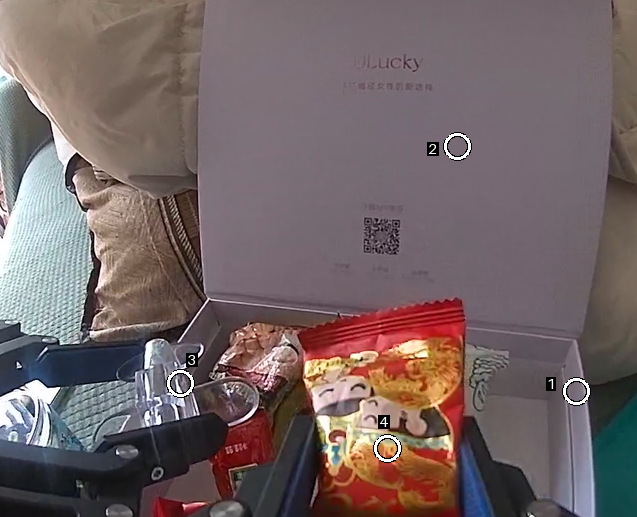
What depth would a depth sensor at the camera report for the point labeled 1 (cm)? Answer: Somewhere near 18.1 centimetres.
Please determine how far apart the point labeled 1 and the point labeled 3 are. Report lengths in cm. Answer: Just about 18.3 centimetres.
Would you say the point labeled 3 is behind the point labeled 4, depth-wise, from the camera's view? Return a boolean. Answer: True
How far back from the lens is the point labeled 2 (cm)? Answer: Roughly 20.1 centimetres from the viewpoint.
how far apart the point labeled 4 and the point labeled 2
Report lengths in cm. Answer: Straight line: 15.3 centimetres.
